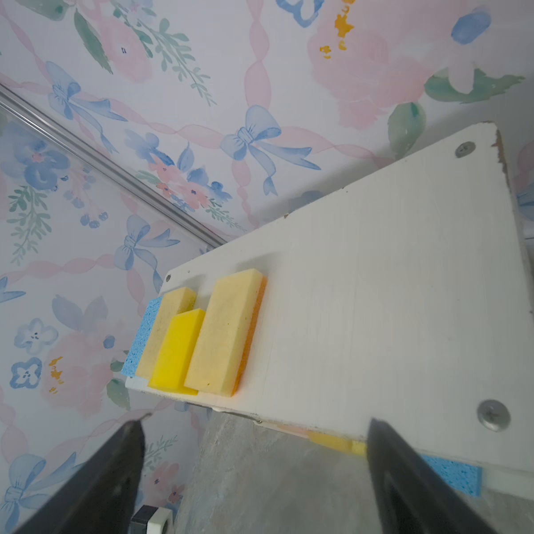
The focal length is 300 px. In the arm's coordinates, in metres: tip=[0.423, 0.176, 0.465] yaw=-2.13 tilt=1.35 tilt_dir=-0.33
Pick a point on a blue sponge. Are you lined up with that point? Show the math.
Blue sponge: at (462, 475)
Going straight down, the gripper lands at: (401, 490)
Error right in the image ≈ -0.035 m, ignoring height (the point only appears right of the landing spot because of the viewpoint)
Error up in the image ≈ 0.051 m
Image right, in the arm's axes = (cos(yaw), sin(yaw)) = (cos(-2.13), sin(-2.13)) = (-0.531, -0.848)
Image up, in the arm's axes = (-sin(yaw), cos(yaw)) = (0.848, -0.531)
Move = error right × image right + error up × image up = -0.035 × (-0.531, -0.848) + 0.051 × (0.848, -0.531) = (0.062, 0.003) m
Target = tip + move = (0.423, 0.176) + (0.062, 0.003) = (0.485, 0.179) m
Length of the move = √(0.062² + 0.003²) = 0.062 m
Lined up (within 0.02 m)? 0.062 ≥ 0.02, so no
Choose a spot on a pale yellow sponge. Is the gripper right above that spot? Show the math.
Pale yellow sponge: at (219, 358)
Going straight down, the gripper lands at: (401, 490)
Error right in the image ≈ -0.128 m
Error up in the image ≈ 0.110 m
Image right, in the arm's axes = (cos(yaw), sin(yaw)) = (cos(-2.13), sin(-2.13)) = (-0.531, -0.848)
Image up, in the arm's axes = (-sin(yaw), cos(yaw)) = (0.848, -0.531)
Move = error right × image right + error up × image up = -0.128 × (-0.531, -0.848) + 0.110 × (0.848, -0.531) = (0.161, 0.050) m
Target = tip + move = (0.423, 0.176) + (0.161, 0.050) = (0.584, 0.226) m
Length of the move = √(0.161² + 0.050²) = 0.169 m
Lined up (within 0.02 m)? 0.169 ≥ 0.02, so no
